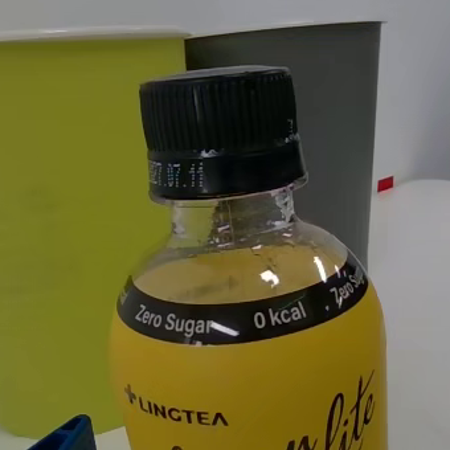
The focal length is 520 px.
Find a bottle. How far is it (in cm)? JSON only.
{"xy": [256, 421], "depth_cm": 9.4}
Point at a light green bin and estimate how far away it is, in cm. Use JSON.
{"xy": [56, 209], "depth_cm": 27.0}
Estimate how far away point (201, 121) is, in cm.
8.8
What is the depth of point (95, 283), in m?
0.29
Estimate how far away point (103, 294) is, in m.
0.30
